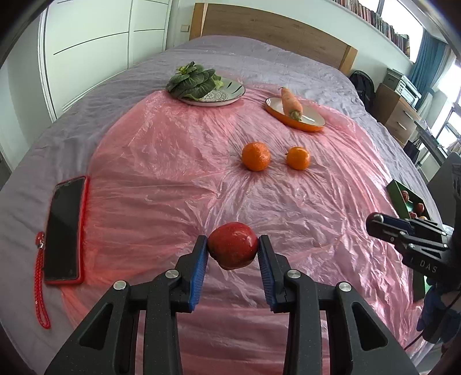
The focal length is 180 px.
A robot reported the red apple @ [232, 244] as the more distant object compared with the carrot. Was that report accurate?
no
Which of the carrot or the red apple could the wrist camera touch with a shorter straight move?
the red apple
Treating the image as a 2D array with row 0 at the bottom, is the red apple in a higher-numbered row than the carrot?
no
